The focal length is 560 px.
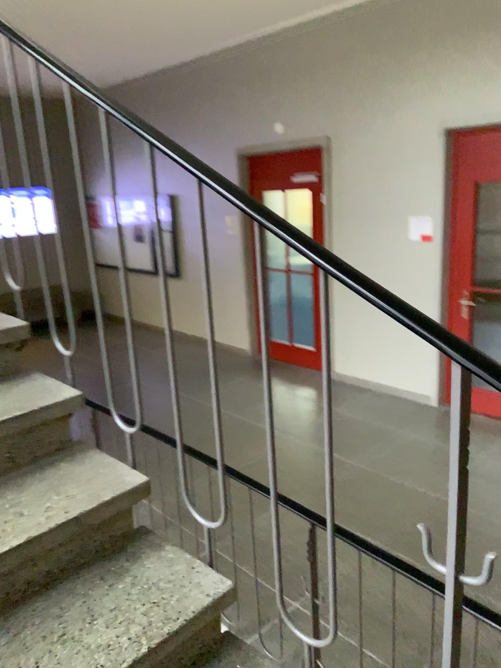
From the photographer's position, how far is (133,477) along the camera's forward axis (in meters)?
1.38

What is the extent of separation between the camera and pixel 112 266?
53.9 inches

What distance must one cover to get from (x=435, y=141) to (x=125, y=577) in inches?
172

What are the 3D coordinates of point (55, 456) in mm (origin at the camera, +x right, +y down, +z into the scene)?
(-536, 358, 1536)

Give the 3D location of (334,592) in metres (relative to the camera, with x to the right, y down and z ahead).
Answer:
(0.38, 1.18, 2.47)

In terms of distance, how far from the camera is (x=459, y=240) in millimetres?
4750

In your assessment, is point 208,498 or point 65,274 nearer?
point 65,274

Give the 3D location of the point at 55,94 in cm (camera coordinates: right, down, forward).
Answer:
(-50, -60, 144)

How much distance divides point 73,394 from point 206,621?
696 mm

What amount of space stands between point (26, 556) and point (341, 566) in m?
2.09

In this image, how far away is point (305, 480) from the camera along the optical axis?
13.3 ft

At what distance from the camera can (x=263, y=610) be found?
105 inches

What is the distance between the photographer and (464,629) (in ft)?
5.69

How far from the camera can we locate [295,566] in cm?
305

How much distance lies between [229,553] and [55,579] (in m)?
1.38

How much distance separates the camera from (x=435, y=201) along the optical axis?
4.74 m

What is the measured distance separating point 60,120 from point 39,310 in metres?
0.63

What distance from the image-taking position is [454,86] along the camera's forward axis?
14.5 ft

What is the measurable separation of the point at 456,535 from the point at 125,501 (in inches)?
30.9
